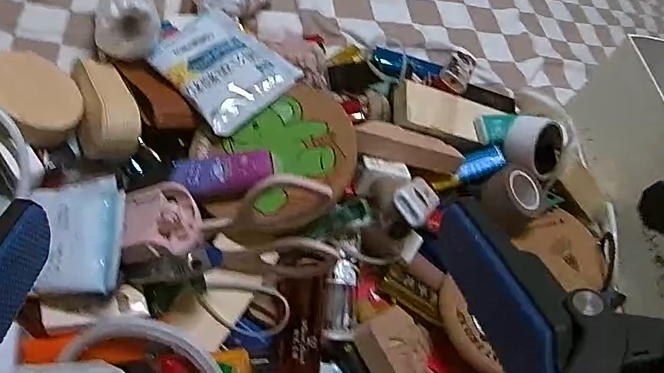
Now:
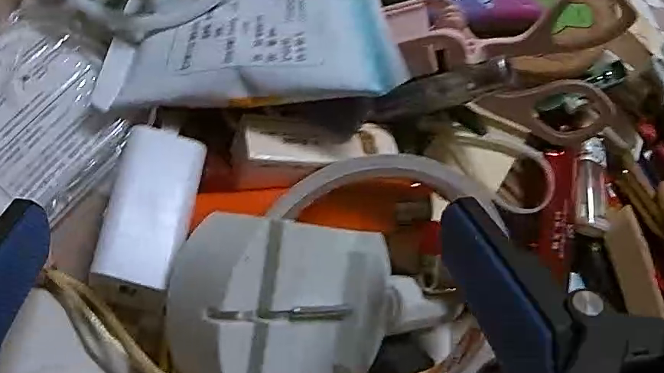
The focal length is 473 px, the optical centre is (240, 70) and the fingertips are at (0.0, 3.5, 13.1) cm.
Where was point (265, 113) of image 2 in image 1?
[48, 298]
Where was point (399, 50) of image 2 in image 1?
[120, 254]
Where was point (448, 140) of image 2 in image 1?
[195, 287]
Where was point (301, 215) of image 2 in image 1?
[79, 357]
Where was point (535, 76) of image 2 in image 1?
[262, 234]
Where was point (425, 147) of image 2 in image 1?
[175, 296]
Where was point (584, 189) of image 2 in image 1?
[331, 306]
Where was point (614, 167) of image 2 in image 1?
[377, 275]
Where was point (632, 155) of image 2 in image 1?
[399, 260]
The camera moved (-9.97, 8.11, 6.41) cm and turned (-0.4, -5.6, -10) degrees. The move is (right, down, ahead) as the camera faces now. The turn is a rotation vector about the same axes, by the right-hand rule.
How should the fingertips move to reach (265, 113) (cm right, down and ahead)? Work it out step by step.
Match in image 1: (48, 298)
Lens distortion: too large to triangulate
Estimated depth ≈ 15.0 cm
Right of the camera = (x - centre x) × depth / focal length = (265 - 240) × 15.0 / 473 = 0.8 cm
Down from the camera = (y - centre y) × depth / focal length = (113 - 70) × 15.0 / 473 = 1.4 cm
From the fingertips = (right, down, depth) - fingertips = (0.8, 1.4, 15.0) - (0.0, 3.5, 13.1) = (0.8, -2.1, 1.9) cm
Would closing now pinch that exact spot? no
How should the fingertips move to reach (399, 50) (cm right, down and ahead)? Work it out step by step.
Match in image 1: (120, 254)
Lens distortion: too large to triangulate
Estimated depth ≈ 14.9 cm
Right of the camera ≈ 5.2 cm
Down from the camera ≈ -0.7 cm
From the fingertips = (right, down, depth) - fingertips = (5.2, -0.7, 14.9) - (0.0, 3.5, 13.1) = (5.2, -4.2, 1.8) cm
Would closing now pinch that exact spot? no
